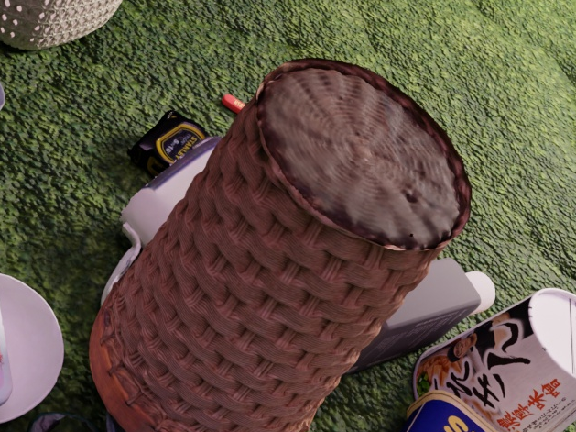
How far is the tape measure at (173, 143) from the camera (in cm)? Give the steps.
Endpoints: (191, 119), (142, 169)
True size ≈ 6.0 cm
Size in pixels = sqrt((191 - 142)^2 + (169 - 119)^2) = 70 px
Focal length ≈ 840 px
Distance = focal length * true size / size in pixels = 840 * 6.0 / 70 = 72.0 cm
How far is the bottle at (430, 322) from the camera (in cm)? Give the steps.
Endpoints: (348, 372), (493, 283)
True size ≈ 14.0 cm
Size in pixels = sqrt((493 - 348)^2 + (372 - 283)^2) = 170 px
Distance = focal length * true size / size in pixels = 840 * 14.0 / 170 = 69.2 cm
